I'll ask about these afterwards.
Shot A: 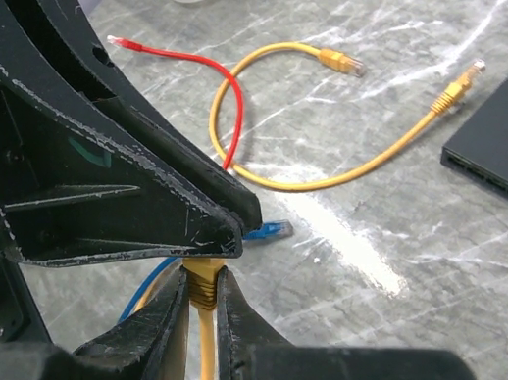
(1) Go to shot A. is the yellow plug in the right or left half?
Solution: right
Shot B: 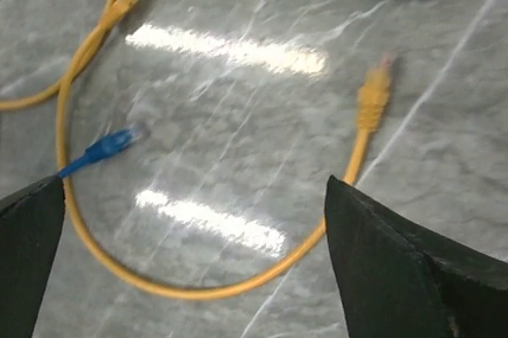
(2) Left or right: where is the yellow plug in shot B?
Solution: right
